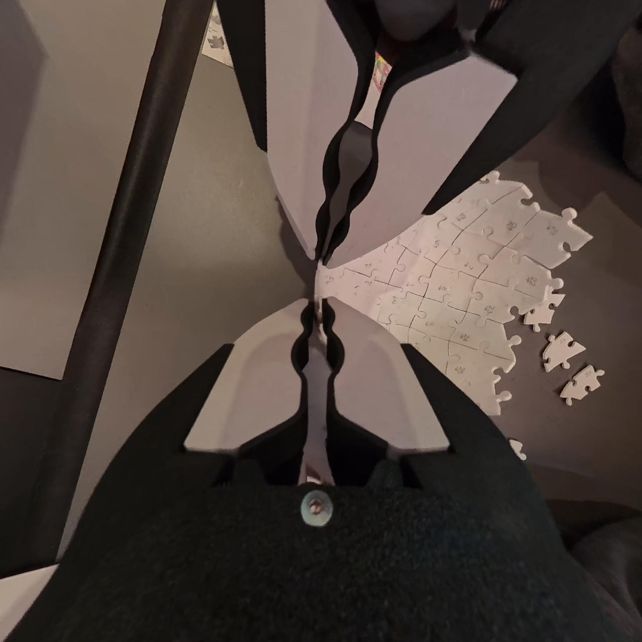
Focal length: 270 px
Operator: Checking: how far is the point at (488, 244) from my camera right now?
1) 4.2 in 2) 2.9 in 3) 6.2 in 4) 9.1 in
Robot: 3)
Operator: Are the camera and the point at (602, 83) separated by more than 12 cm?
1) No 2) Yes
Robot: 2)
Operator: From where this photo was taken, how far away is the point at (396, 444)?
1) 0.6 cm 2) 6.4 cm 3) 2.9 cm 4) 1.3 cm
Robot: 2)
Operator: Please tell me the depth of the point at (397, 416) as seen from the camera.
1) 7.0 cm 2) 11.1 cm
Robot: 1)
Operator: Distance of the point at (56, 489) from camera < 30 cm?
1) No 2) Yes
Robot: 2)
